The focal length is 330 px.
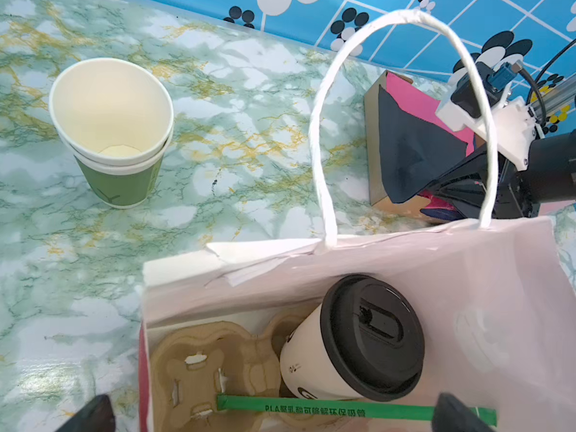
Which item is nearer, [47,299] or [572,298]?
[572,298]

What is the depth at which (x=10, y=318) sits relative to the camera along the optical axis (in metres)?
0.27

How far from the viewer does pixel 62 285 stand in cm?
29.9

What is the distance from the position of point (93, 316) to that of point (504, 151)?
1.340ft

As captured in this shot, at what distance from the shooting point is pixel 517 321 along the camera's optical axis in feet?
0.66

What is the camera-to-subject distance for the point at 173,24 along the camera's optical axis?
474mm

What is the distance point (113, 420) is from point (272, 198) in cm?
35.4

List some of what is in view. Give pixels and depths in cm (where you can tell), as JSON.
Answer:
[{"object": "white cup", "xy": [310, 357], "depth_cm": 25.8}, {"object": "green straw", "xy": [340, 411]}, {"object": "cardboard carrier", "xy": [204, 372], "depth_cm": 31.3}]

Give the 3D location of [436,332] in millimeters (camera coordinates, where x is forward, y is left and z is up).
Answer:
(254, -112, -83)

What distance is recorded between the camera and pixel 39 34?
1.249 ft

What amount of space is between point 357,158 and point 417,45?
284mm

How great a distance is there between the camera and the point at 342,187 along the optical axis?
49.9cm

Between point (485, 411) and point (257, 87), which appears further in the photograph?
point (257, 87)

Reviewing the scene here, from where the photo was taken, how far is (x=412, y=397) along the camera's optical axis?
10.29 inches

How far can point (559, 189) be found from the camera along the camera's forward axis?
1.002 feet

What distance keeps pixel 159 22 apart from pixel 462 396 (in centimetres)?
54.2

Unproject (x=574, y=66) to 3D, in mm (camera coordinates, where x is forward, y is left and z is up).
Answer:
(772, -627, 307)

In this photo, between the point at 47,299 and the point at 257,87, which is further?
the point at 257,87
